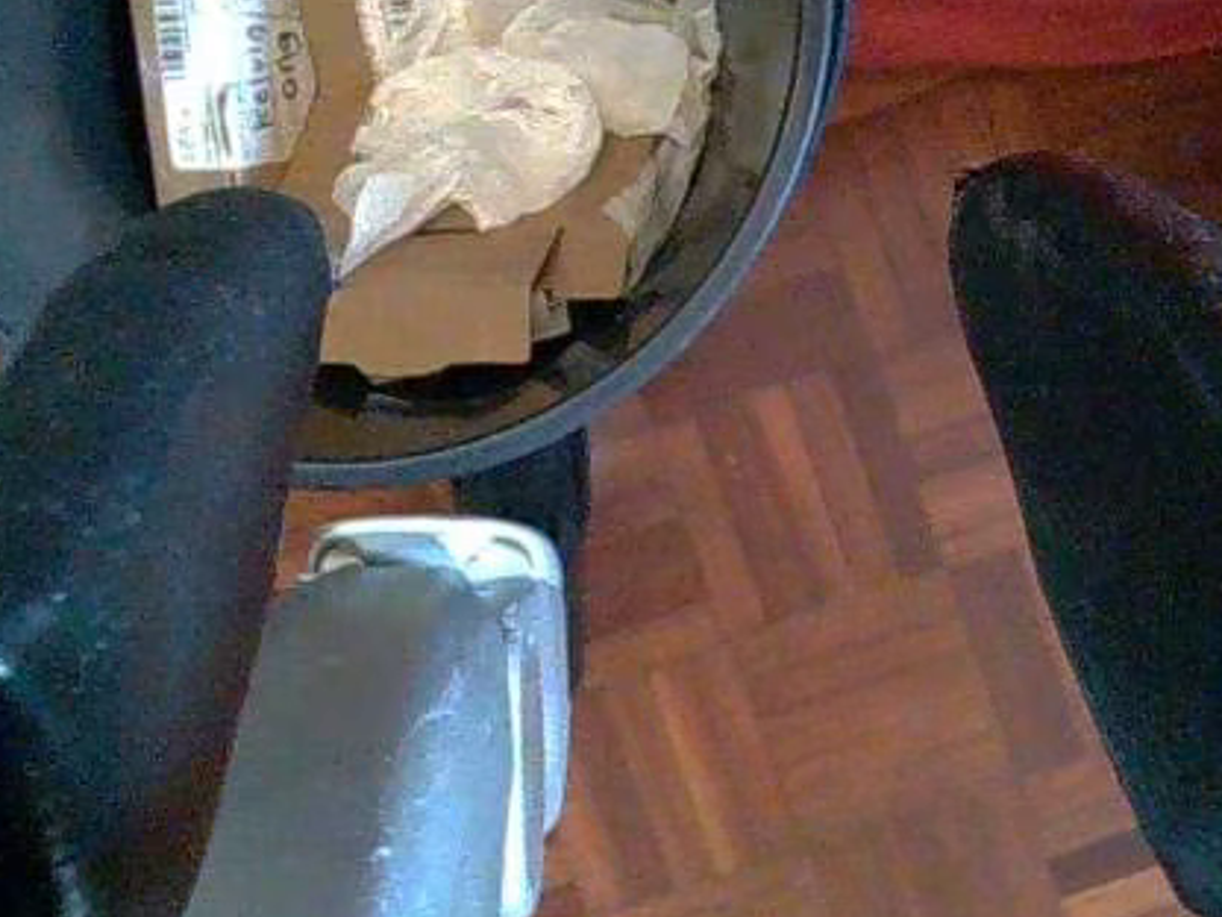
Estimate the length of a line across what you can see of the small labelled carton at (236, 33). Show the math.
Real size ≈ 6.6 cm
Edge pixels: (138, 49), (301, 24)
Size in pixels = √((301 − 138)² + (49 − 24)²) = 165 px
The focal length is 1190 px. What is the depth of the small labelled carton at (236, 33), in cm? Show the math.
Distance from the camera = focal length × real size / size in pixels = 1190 × 6.6 / 165 = 47.6 cm
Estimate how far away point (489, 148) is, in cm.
48.2
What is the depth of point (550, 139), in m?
0.479
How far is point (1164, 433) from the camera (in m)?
0.070
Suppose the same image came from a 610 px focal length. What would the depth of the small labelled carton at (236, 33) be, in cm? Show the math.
Distance from the camera = focal length × real size / size in pixels = 610 × 6.6 / 165 = 24.4 cm
